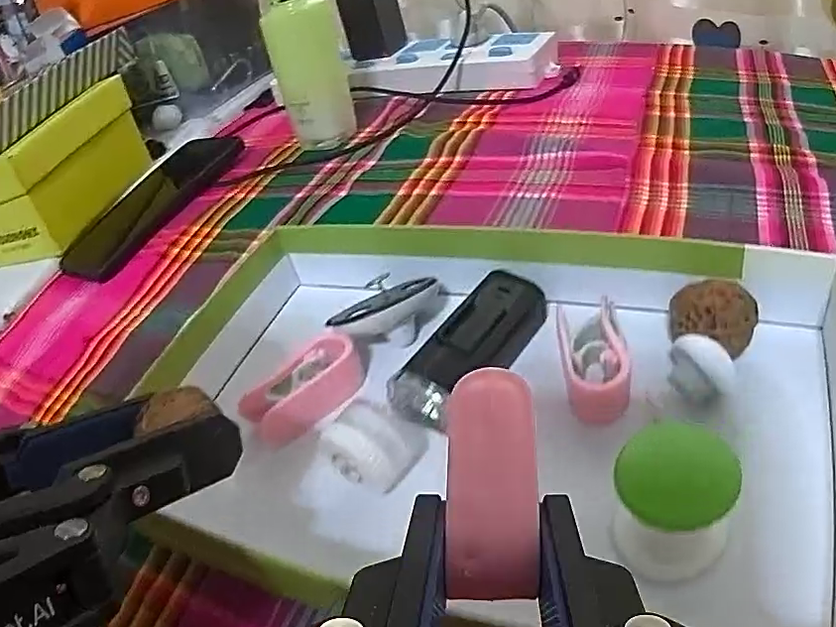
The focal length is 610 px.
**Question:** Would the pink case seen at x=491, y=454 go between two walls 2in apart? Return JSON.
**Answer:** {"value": true}

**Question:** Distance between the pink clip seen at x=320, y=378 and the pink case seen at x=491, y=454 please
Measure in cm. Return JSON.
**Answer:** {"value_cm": 11.4}

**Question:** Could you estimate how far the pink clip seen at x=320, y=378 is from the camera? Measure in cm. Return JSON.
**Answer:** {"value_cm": 21.4}

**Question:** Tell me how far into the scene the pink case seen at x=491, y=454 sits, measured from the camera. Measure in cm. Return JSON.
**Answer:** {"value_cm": 11.8}

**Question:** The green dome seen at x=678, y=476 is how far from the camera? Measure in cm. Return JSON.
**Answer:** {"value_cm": 14.7}

